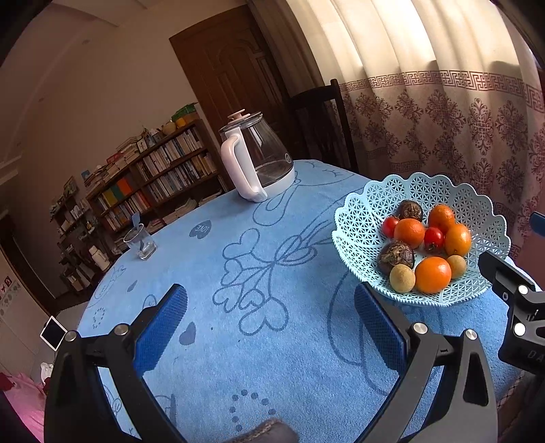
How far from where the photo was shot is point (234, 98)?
1712mm

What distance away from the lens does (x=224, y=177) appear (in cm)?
195.0

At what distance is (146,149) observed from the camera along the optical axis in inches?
65.10

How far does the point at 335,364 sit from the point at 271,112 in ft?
6.740

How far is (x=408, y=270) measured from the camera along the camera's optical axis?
16.2 centimetres

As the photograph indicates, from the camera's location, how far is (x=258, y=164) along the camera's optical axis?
0.448m

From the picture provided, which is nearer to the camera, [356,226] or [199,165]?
[356,226]

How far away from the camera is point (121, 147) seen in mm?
1568

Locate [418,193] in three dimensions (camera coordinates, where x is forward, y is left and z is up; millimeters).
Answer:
(247, -214, 45)

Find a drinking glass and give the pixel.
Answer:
[141,243]

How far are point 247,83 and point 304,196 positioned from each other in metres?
1.803

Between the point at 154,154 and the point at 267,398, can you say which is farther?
the point at 154,154

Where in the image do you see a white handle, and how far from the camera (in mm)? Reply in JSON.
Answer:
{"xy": [231, 162], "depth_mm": 375}

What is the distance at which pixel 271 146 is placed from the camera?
448 millimetres

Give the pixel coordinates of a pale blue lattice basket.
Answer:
[476, 204]

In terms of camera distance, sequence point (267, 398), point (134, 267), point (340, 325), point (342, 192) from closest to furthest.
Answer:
point (267, 398) → point (340, 325) → point (342, 192) → point (134, 267)

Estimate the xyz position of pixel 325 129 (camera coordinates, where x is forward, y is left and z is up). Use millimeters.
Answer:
(1176, -343, 592)

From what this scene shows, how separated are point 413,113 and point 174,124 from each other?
1.796 meters

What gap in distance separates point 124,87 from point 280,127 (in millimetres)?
1739

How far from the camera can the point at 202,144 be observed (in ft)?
5.703
